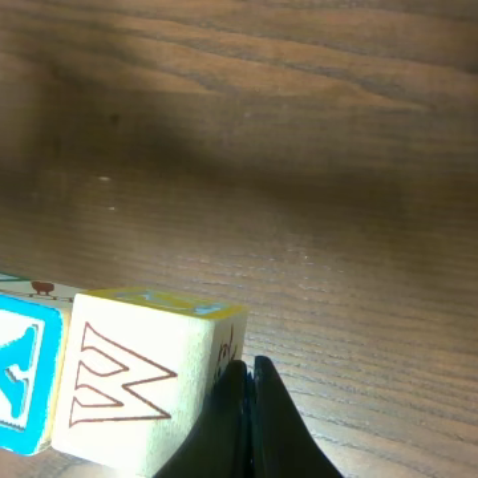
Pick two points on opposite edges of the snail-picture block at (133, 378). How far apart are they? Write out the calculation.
Physical span ≈ 2.9 cm
Endpoints: (63, 366), (206, 392)
Apparent span = sqrt((206 - 63)^2 + (392 - 366)^2) = 145 px
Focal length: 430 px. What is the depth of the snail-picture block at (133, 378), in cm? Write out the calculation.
Depth = focal length * physical span / apparent span = 430 * 2.9 / 145 = 8.6 cm
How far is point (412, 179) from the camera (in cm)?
20.1
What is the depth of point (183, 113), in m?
0.230
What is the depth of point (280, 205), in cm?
21.3
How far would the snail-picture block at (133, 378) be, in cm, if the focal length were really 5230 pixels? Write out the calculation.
Depth = focal length * physical span / apparent span = 5230 * 2.9 / 145 = 104.6 cm
